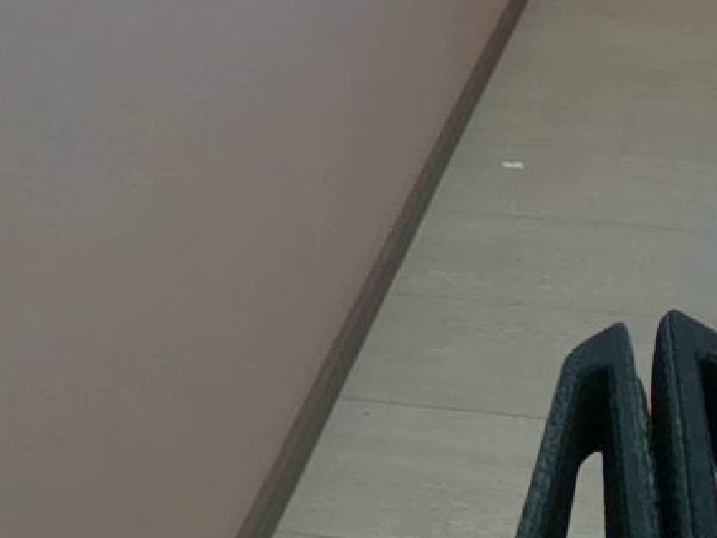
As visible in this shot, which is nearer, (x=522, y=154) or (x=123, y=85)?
(x=123, y=85)

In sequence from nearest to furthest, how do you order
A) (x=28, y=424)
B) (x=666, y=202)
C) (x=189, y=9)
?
(x=28, y=424), (x=189, y=9), (x=666, y=202)

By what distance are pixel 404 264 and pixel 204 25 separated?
55.6 cm

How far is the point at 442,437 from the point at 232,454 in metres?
0.254

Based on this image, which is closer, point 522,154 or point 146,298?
point 146,298

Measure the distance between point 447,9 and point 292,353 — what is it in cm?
60.5

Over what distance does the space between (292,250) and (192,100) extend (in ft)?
0.748

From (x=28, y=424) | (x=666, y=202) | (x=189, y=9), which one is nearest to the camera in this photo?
(x=28, y=424)

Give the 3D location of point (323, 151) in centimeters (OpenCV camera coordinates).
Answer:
(-2.8, -10.8, 105.4)

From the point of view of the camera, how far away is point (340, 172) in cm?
109.8

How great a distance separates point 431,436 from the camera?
3.570ft

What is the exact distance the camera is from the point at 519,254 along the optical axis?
4.308ft

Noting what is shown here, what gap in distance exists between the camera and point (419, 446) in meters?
1.078

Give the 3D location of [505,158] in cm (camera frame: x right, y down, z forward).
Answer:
(20.4, -15.0, 148.5)

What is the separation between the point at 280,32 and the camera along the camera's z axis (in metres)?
0.943

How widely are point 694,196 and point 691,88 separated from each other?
28.2 centimetres

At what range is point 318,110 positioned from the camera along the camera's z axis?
3.404ft

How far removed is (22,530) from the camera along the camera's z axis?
0.646 meters

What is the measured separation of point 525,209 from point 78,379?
0.802 metres

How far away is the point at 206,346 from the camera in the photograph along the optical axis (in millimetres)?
854

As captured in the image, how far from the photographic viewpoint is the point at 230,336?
2.947 ft

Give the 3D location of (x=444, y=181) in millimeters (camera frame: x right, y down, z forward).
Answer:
(118, -114, 1457)
